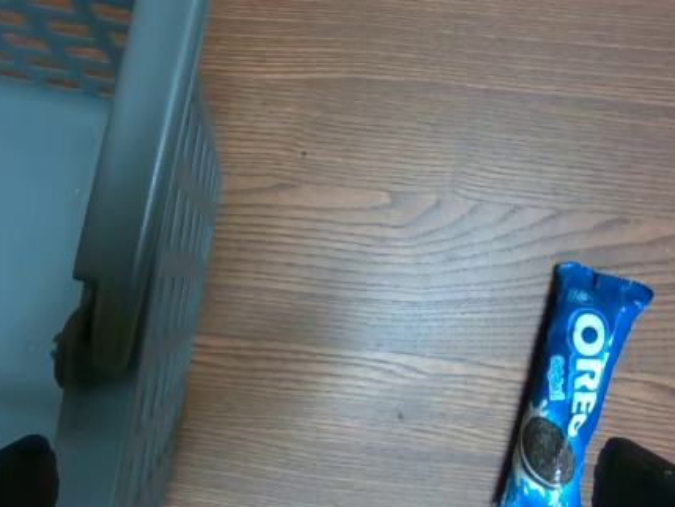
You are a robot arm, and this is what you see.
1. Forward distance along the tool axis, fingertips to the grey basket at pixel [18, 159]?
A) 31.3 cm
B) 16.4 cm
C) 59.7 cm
A
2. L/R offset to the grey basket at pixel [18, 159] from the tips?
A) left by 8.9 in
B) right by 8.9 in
A
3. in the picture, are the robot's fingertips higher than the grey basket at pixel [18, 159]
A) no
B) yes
A
